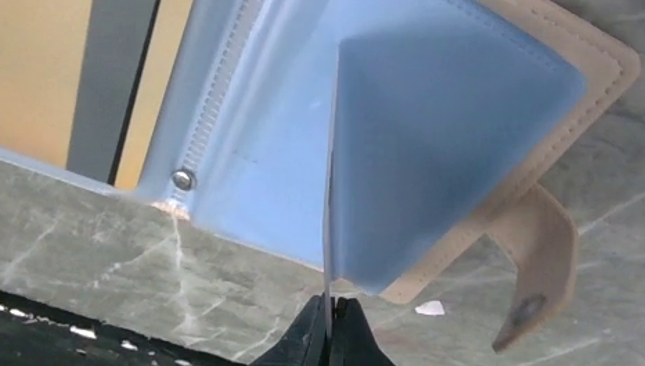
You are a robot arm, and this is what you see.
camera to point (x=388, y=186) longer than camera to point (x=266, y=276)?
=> no
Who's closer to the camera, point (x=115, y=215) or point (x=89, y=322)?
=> Point (x=115, y=215) is nearer.
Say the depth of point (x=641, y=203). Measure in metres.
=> Looks like 0.154 metres.
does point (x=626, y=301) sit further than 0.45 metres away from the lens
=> no
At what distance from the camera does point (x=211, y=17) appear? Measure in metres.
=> 0.132 metres, roughly.
